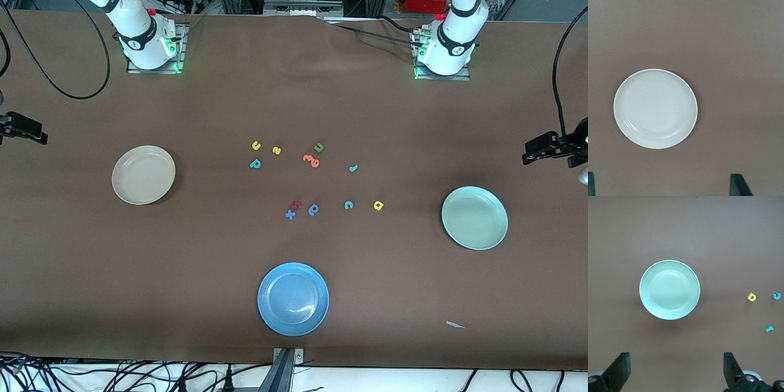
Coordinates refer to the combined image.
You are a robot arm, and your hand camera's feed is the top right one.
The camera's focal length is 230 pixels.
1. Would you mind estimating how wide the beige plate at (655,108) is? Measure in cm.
~20.0 centimeters
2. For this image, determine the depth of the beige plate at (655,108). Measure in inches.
~22.2 inches
